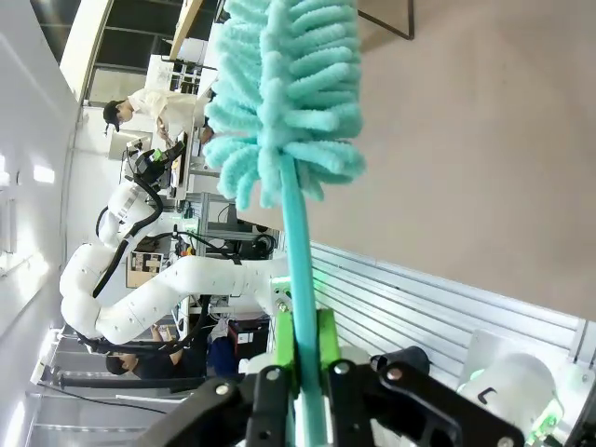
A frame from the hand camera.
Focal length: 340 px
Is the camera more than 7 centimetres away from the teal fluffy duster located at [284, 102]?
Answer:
Yes.
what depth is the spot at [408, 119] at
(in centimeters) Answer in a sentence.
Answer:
The distance between the lens and the spot at [408, 119] is 51.5 centimetres.
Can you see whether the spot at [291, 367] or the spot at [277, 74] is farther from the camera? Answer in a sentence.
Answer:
Comparing the spot at [291, 367] with the spot at [277, 74], the object at greater depth is the spot at [277, 74].
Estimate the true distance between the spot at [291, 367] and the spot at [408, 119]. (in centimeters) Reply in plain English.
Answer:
Straight-line distance, the spot at [291, 367] to the spot at [408, 119]: 50.2 centimetres.
